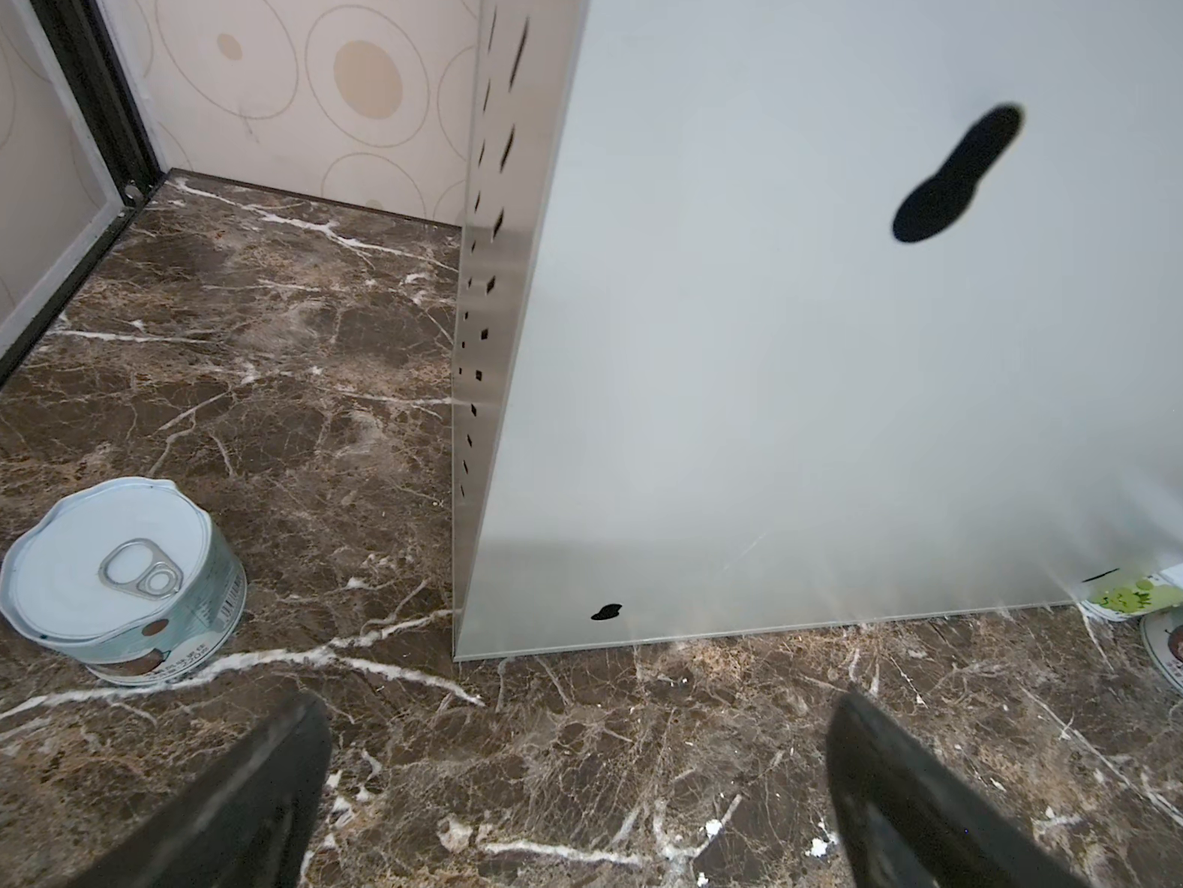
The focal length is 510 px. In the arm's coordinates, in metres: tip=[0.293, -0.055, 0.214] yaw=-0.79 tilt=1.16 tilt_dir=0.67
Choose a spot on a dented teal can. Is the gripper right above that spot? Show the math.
Dented teal can: pixel (118, 582)
Where the gripper would land: (473, 821)
Error right in the image ≈ -0.166 m
Error up in the image ≈ 0.074 m
Image right, in the arm's axes = (cos(yaw), sin(yaw)) = (cos(-0.79), sin(-0.79)) = (0.704, -0.710)
Image up, in the arm's axes = (-sin(yaw), cos(yaw)) = (0.710, 0.704)
Move = error right × image right + error up × image up = -0.166 × (0.704, -0.710) + 0.074 × (0.710, 0.704) = (-0.064, 0.170) m
New position = tip + move = (0.293, -0.055) + (-0.064, 0.170) = (0.229, 0.115) m
Distance to move = √((-0.064)² + 0.170²) = 0.182 m
Lined up (within 0.02 m)? 0.182 ≥ 0.02, so no
